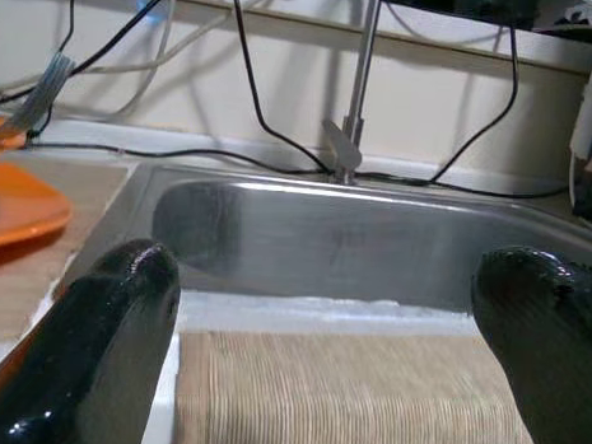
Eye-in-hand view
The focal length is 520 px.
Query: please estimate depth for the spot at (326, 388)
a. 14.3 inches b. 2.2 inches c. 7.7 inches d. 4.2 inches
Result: c. 7.7 inches
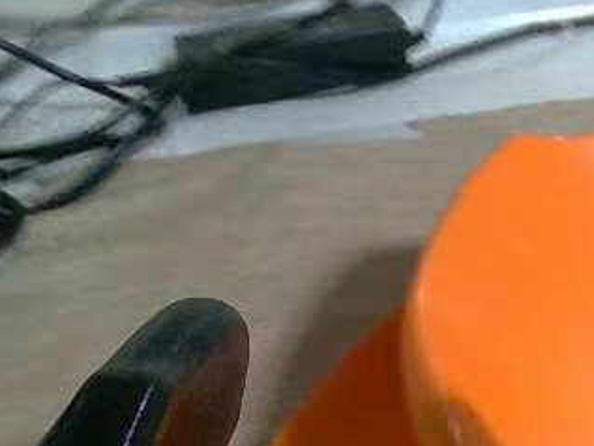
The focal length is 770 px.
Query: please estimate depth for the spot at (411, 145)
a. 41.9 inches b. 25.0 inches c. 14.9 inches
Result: c. 14.9 inches
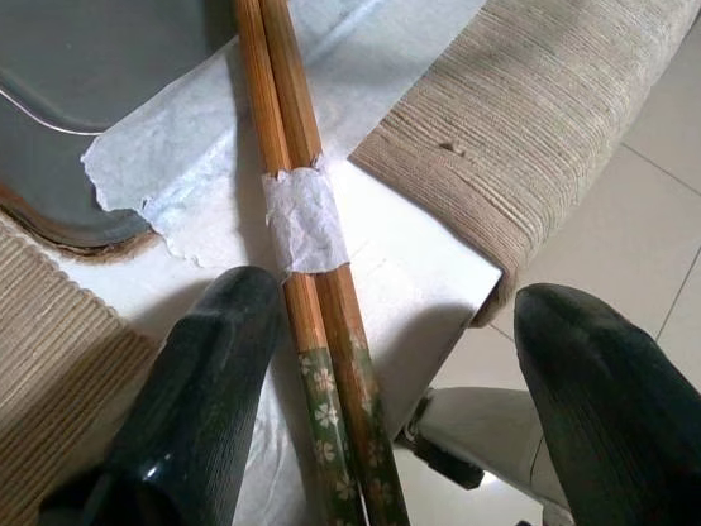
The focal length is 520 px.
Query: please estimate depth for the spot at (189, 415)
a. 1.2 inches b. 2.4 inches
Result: b. 2.4 inches
